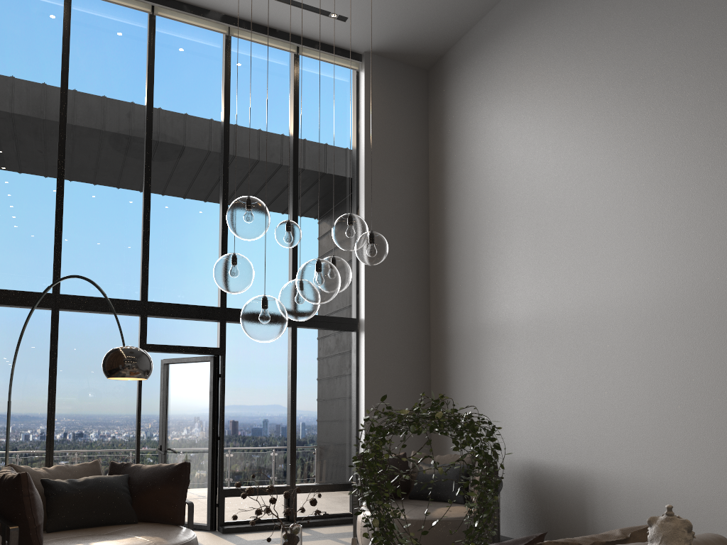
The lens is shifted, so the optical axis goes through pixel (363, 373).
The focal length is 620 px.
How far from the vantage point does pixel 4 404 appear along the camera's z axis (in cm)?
615

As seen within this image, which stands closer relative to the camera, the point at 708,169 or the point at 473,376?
the point at 708,169

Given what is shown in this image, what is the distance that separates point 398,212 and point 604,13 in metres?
3.18

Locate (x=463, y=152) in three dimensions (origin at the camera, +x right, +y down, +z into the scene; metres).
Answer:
(1.22, -2.69, 7.56)

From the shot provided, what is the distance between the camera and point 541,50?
638cm

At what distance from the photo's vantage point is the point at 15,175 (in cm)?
635

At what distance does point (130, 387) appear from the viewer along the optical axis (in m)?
6.68

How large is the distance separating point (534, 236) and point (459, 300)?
55.3 inches

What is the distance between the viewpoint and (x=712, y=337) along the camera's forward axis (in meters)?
4.59

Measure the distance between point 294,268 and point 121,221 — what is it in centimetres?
199

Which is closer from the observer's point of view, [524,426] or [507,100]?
[524,426]

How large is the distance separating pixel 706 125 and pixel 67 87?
20.0 feet

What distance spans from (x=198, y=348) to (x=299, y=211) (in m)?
2.16

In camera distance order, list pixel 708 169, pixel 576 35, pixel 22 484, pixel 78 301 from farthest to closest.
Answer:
1. pixel 78 301
2. pixel 576 35
3. pixel 708 169
4. pixel 22 484

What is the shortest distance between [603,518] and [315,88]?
6125 millimetres

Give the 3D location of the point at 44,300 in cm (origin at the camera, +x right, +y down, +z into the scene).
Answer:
(-323, -74, 628)

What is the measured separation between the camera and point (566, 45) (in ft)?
19.8

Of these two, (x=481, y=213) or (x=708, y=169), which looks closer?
(x=708, y=169)

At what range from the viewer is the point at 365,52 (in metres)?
7.98

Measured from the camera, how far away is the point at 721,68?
460 centimetres

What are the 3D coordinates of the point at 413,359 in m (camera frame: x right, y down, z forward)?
(0.64, -0.18, 7.96)

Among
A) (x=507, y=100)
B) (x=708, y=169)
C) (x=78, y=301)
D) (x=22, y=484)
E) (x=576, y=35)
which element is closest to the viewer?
(x=22, y=484)

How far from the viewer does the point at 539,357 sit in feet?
20.4
